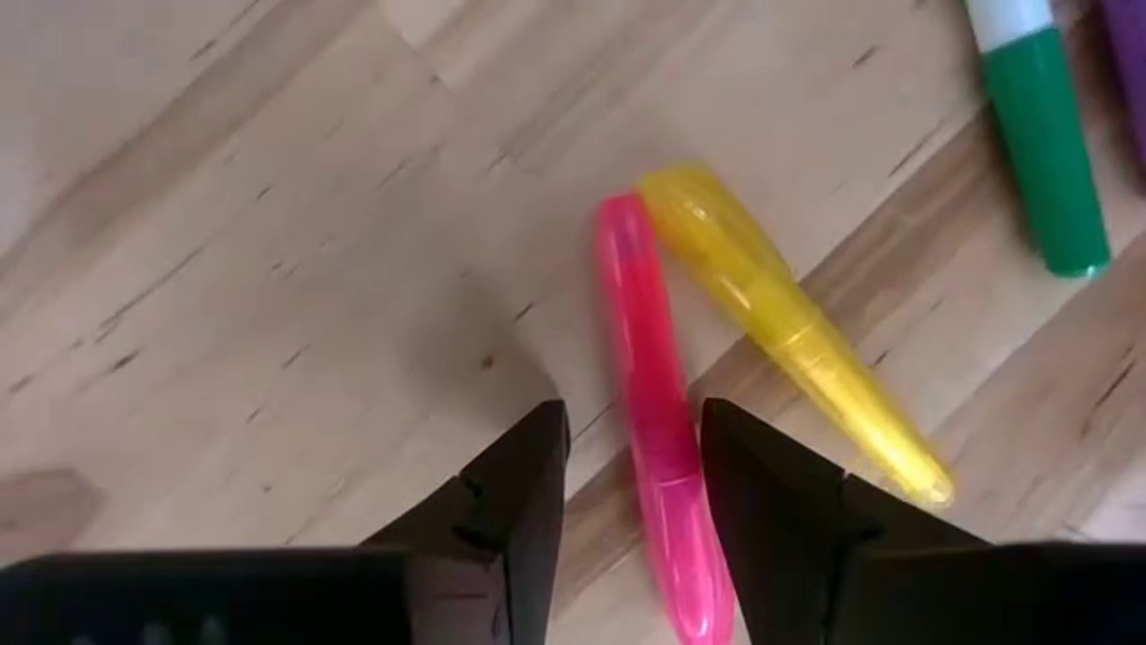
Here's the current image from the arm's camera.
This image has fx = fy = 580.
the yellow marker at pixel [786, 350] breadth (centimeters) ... 1.3
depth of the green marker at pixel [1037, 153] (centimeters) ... 10.9
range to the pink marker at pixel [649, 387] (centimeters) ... 10.5
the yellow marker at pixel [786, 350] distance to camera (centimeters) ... 10.8
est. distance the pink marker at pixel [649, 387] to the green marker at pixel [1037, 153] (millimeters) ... 87
